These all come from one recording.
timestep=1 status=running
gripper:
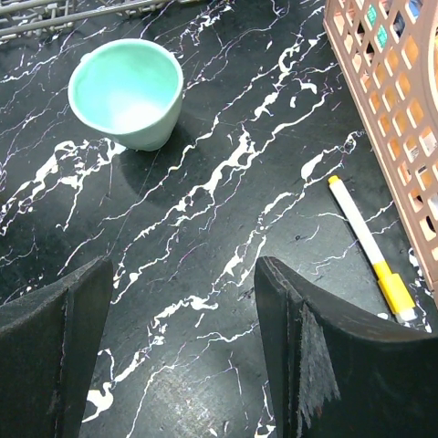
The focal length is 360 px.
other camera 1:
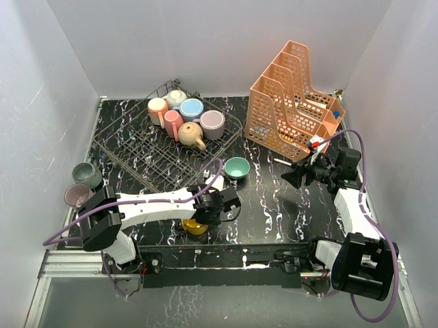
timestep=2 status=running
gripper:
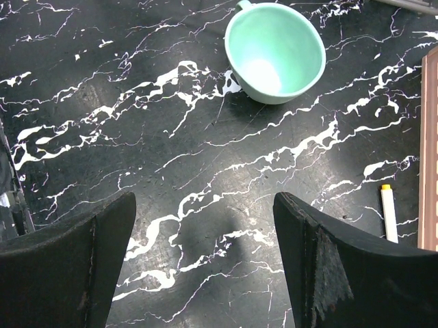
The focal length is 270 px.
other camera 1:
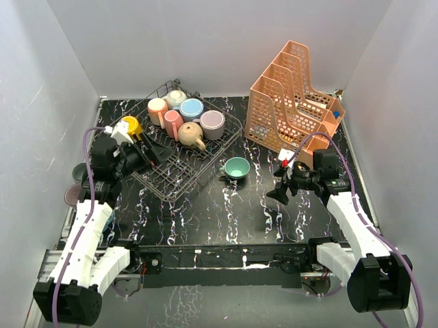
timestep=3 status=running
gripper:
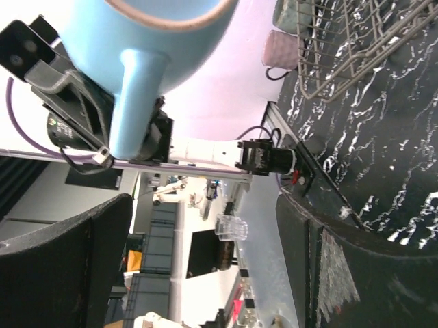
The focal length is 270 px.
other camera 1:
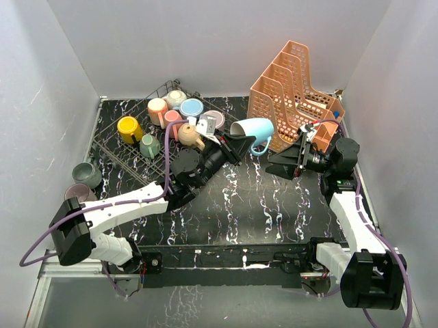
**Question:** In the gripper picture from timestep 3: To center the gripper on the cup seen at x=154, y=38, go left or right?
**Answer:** I'd say left.

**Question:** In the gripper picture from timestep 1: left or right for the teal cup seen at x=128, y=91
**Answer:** From what I can see, left.

